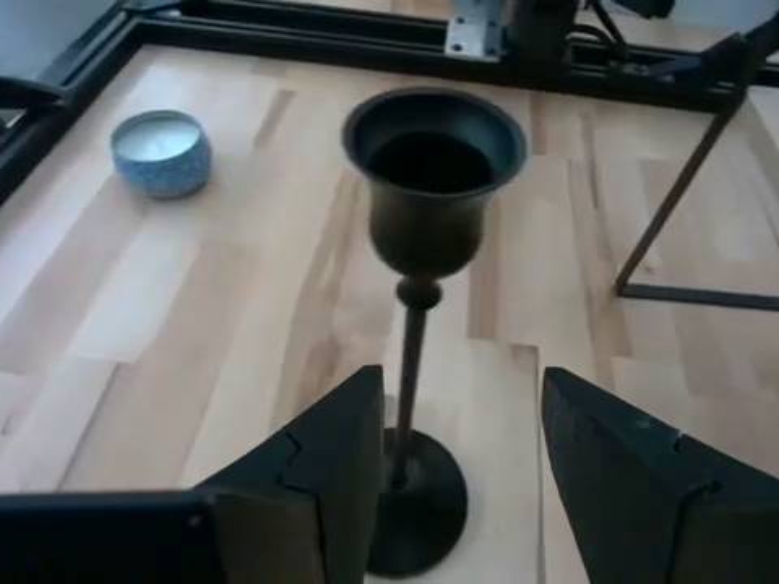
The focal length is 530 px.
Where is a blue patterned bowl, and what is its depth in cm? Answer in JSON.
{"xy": [161, 145], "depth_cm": 34.7}
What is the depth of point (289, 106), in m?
0.44
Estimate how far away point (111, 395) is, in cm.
27.5
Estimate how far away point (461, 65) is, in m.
0.48
